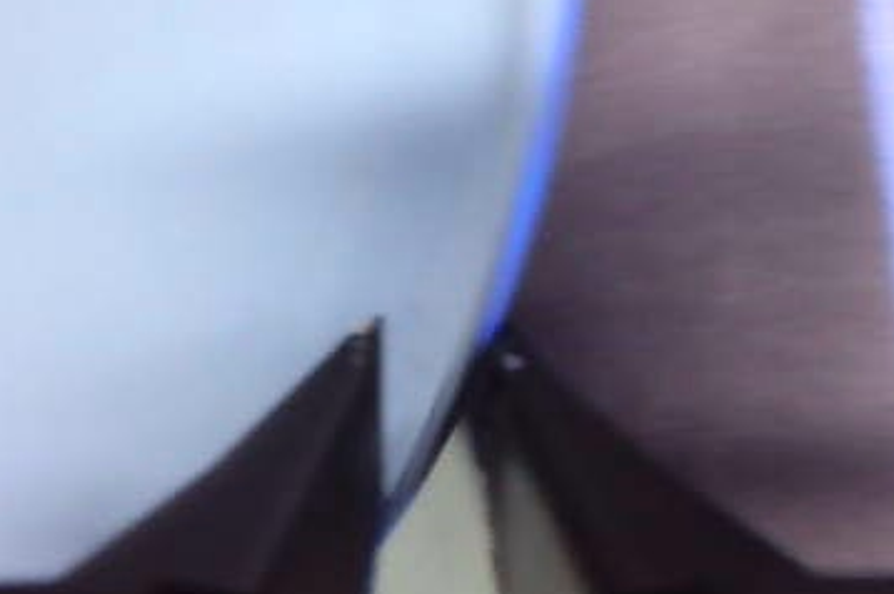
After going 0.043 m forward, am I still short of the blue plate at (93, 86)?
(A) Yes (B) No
A
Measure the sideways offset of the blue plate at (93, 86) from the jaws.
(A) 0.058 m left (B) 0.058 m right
A
